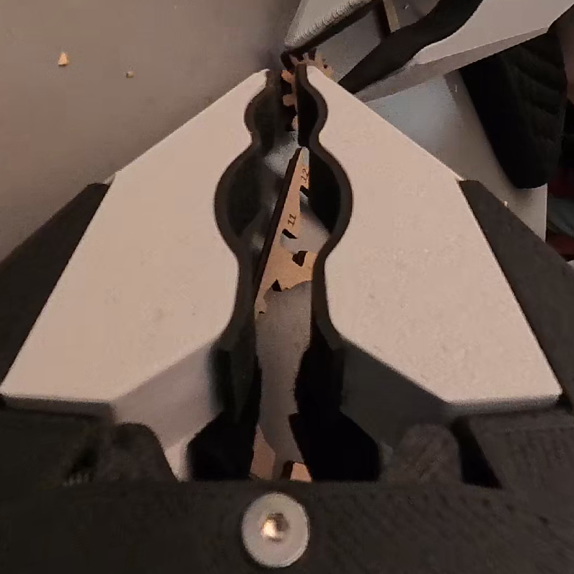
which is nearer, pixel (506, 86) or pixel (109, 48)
pixel (109, 48)

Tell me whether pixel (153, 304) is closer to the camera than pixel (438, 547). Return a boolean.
False

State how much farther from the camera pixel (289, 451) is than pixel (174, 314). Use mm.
88

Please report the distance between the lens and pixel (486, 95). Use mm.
270

